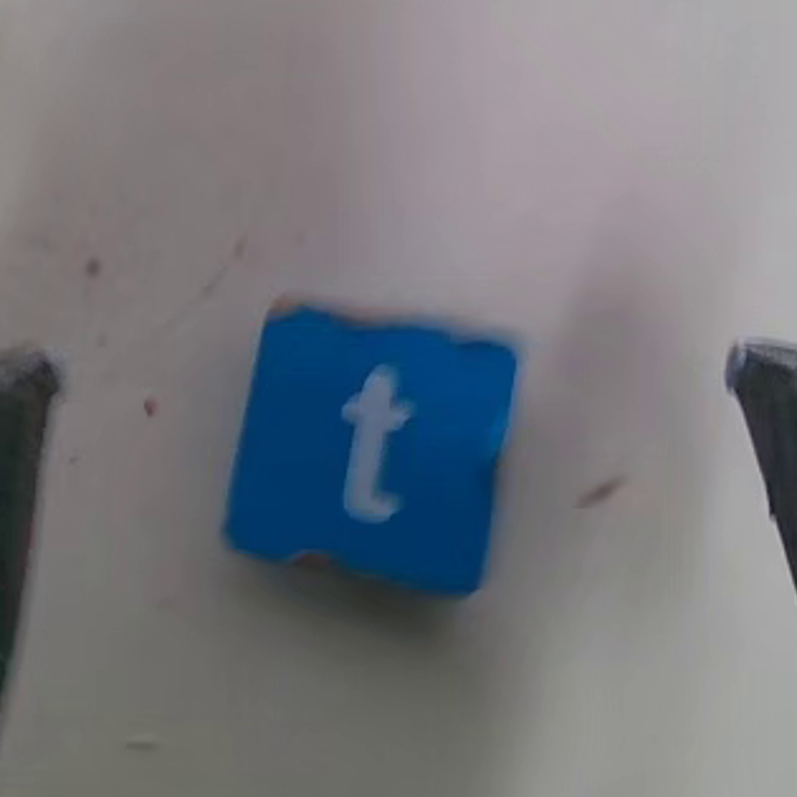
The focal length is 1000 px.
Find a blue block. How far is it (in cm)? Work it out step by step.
Position in the image: (375, 421)
Edge pixels: (246, 422), (494, 470)
Apparent size = √((494 − 246)² + (470 − 422)²) = 253 px
True size ≈ 2.9 cm
Distance = focal length × true size / apparent size = 1000 × 2.9 / 253 = 11.5 cm
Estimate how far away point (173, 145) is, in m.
0.136
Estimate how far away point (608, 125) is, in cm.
13.6
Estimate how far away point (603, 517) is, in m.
0.120
